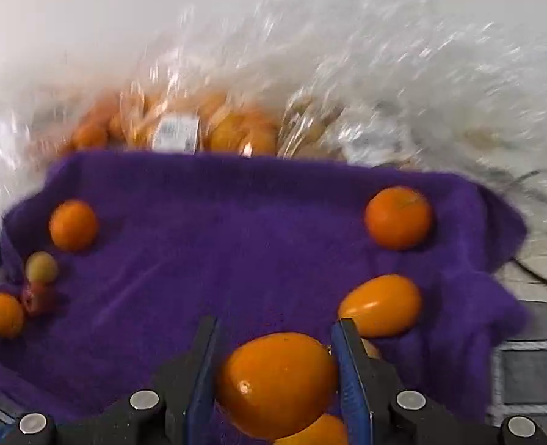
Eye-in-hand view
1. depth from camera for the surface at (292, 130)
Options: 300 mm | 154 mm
300 mm
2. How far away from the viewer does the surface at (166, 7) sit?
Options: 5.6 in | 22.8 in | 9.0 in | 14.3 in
14.3 in
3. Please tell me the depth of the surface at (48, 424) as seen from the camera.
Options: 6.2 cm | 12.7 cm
6.2 cm
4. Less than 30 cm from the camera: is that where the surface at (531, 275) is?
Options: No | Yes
Yes
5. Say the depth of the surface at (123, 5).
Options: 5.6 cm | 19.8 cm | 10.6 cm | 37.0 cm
37.0 cm
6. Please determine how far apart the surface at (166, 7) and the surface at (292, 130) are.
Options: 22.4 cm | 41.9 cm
22.4 cm
